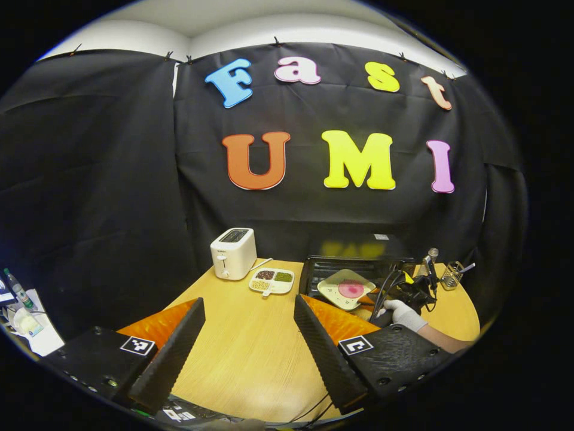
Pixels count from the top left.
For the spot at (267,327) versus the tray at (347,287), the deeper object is the tray at (347,287).
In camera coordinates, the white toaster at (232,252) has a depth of 638 millimetres.
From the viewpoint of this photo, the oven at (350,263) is 505 millimetres away.
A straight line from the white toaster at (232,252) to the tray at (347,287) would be 412 millimetres long.
